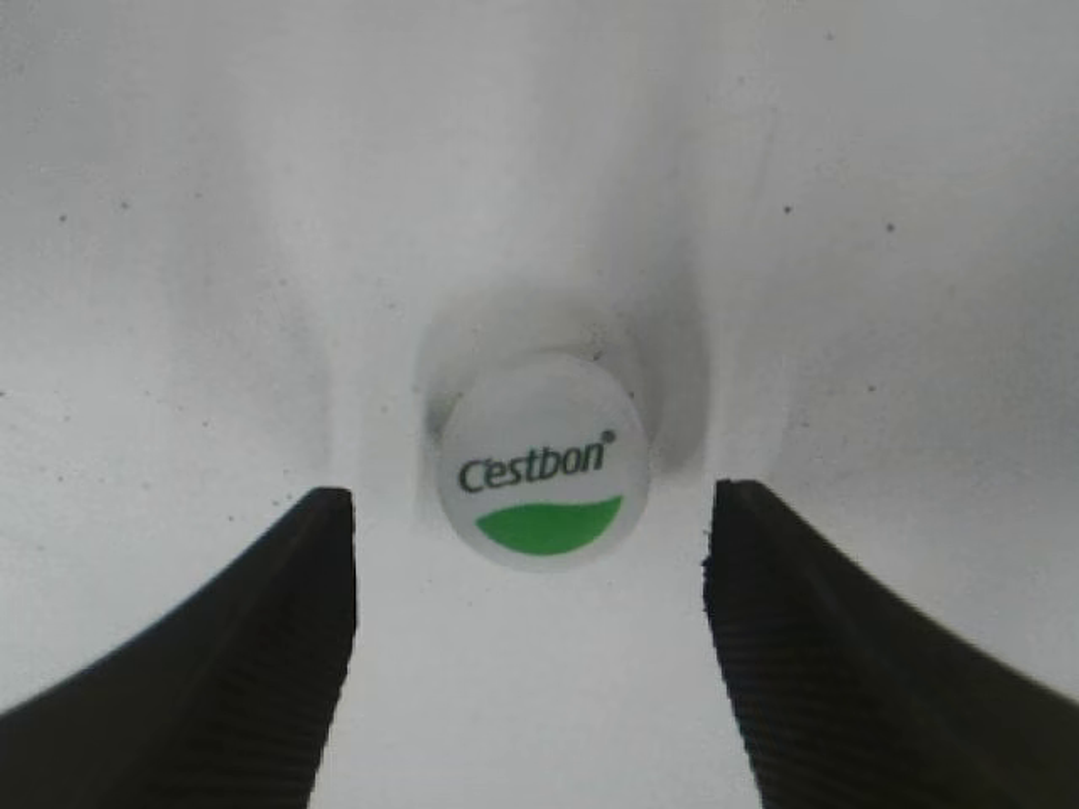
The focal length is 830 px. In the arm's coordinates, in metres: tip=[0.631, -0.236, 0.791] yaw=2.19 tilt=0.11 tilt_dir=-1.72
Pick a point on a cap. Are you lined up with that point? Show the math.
Cap: pixel (542, 460)
Going straight down, the gripper lands at: (535, 547)
Offset right in the picture: about 0.001 m
Offset up in the picture: about 0.015 m
Picture right, in the arm's axes = (cos(yaw), sin(yaw)) = (cos(2.19), sin(2.19)) = (-0.580, 0.814)
Picture up, in the arm's axes = (-sin(yaw), cos(yaw)) = (-0.814, -0.580)
Move = offset right * picture right + offset up * picture up = 0.001 * (-0.580, 0.814) + 0.015 * (-0.814, -0.580) = (-0.013, -0.008) m
Goal = tip + move = (0.631, -0.236) + (-0.013, -0.008) = (0.618, -0.244) m
Distance to move = sqrt((-0.013)^2 + (-0.008)^2) = 0.015 m
Lined up (within 0.02 m)? 0.015 < 0.02, so yes
